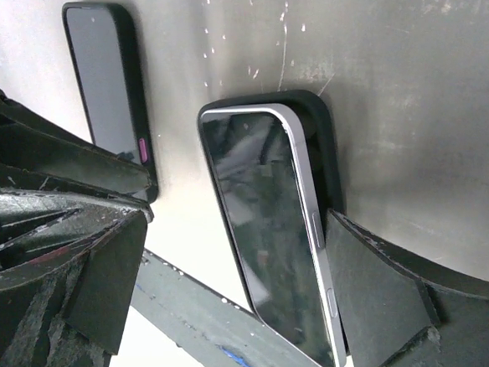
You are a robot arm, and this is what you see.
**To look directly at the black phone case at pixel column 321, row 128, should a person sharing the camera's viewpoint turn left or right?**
Right

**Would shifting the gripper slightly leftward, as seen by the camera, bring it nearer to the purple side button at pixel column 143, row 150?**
Yes

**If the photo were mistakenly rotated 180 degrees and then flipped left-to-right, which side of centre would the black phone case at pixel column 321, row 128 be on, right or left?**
Right

